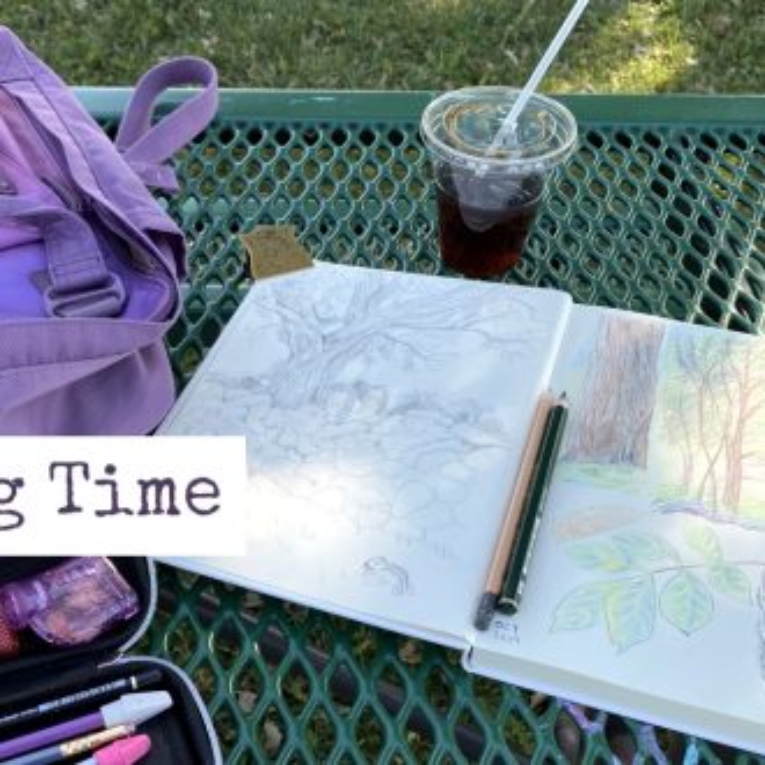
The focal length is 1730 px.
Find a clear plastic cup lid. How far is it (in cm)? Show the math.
Location: (481, 124)
Opposite edges: (420, 124), (576, 137)
Span in pixels = sqrt((576 - 420)**2 + (137 - 124)**2) = 157 px
Actual span ~ 9.8 cm
Distance from the camera = focal length * actual span / span in pixels = 1730 * 9.8 / 157 = 108.0 cm
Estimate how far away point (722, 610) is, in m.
0.891
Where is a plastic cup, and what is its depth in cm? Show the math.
Location: (492, 172)
Opposite edges: (471, 274), (508, 89)
Span in pixels = sqrt((508 - 471)**2 + (274 - 89)**2) = 189 px
Actual span ~ 11.8 cm
Distance from the camera = focal length * actual span / span in pixels = 1730 * 11.8 / 189 = 108.0 cm
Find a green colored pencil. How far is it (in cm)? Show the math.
Location: (534, 508)
Opposite edges: (506, 613), (562, 395)
Span in pixels = sqrt((562 - 506)**2 + (613 - 395)**2) = 225 px
Actual span ~ 11.9 cm
Distance from the camera = focal length * actual span / span in pixels = 1730 * 11.9 / 225 = 91.5 cm
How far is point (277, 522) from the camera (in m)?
0.947
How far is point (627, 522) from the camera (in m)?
0.930
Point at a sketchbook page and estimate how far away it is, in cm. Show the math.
Location: (374, 436)
Opposite edges: (323, 608), (425, 279)
Span in pixels = sqrt((425 - 323)**2 + (608 - 279)**2) = 344 px
Actual span ~ 19.9 cm
Distance from the camera = focal length * actual span / span in pixels = 1730 * 19.9 / 344 = 100.1 cm
